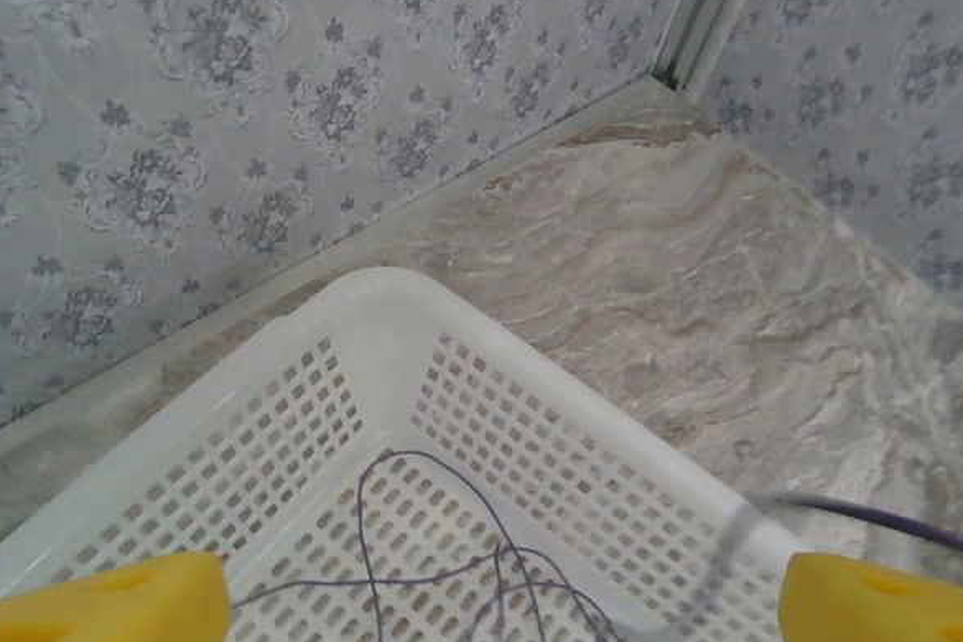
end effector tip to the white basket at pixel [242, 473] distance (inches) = 9
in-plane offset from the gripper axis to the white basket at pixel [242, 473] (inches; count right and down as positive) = [-5, 4]
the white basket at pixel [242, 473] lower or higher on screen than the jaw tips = higher
